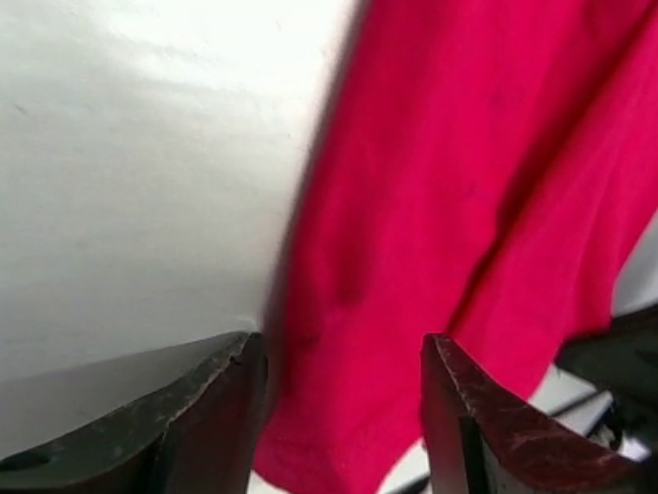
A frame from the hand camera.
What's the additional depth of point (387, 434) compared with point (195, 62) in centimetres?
~9.1 centimeters.

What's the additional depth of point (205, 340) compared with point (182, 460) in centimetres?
~4.8 centimeters.

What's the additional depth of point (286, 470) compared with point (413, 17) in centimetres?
~5.6 centimeters.

